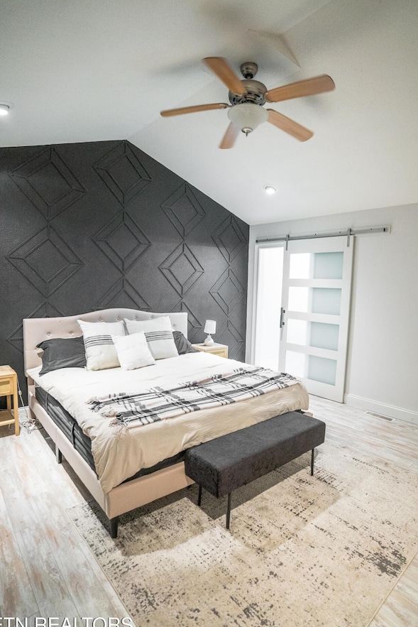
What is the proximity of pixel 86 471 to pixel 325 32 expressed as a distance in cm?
310

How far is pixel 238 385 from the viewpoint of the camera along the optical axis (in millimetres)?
2916

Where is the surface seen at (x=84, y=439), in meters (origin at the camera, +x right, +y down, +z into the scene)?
(-0.79, 0.80, 2.23)

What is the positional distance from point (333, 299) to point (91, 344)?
296 cm

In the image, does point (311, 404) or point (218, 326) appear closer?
point (311, 404)

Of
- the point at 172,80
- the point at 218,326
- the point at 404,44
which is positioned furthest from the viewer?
the point at 218,326

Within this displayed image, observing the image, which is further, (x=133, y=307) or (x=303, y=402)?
(x=133, y=307)

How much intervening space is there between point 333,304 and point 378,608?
3.31 metres

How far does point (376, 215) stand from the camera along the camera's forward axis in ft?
12.9

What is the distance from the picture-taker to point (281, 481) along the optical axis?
2581 mm

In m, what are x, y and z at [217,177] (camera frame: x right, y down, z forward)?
(0.11, -1.70, 4.39)

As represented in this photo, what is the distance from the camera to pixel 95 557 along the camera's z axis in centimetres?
184

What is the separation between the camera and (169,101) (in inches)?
118

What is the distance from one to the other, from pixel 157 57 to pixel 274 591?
3.08 m

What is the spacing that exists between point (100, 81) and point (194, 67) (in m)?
0.66

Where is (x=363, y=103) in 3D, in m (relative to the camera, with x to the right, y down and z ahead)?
(1.16, -1.58, 2.61)

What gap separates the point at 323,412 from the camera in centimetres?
401

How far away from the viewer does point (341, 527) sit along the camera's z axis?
2.11m

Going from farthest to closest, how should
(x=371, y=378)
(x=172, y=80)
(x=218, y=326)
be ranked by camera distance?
1. (x=218, y=326)
2. (x=371, y=378)
3. (x=172, y=80)

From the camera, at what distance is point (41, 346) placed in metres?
3.51

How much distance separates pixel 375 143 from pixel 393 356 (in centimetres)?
221

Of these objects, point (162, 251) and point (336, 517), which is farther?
point (162, 251)

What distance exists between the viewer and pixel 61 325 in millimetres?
3756
